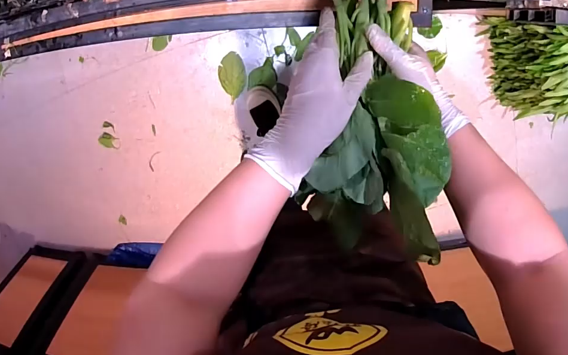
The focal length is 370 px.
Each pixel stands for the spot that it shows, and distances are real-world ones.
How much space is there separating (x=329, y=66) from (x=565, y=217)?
1.653m

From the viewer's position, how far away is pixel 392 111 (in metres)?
0.341

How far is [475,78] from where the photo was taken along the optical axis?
1.065 metres

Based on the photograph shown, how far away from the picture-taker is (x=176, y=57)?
1094 mm

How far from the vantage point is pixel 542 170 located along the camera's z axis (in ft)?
3.986

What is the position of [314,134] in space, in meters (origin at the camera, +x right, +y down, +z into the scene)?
(0.027, -0.038, 0.332)

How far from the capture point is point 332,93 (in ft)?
1.070

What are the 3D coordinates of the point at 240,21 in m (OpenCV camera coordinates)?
(-0.076, -0.235, 0.535)

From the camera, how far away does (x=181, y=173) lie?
1247 millimetres

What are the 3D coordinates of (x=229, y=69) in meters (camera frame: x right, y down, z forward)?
(-0.178, -0.323, 1.106)

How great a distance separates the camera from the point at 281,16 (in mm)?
528

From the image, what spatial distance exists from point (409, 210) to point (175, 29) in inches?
17.73

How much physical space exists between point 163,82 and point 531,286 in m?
1.125

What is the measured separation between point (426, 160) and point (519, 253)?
0.410 feet

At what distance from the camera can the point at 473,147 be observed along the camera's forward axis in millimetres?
326

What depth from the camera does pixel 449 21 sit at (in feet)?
3.282

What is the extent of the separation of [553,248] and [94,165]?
4.458 ft
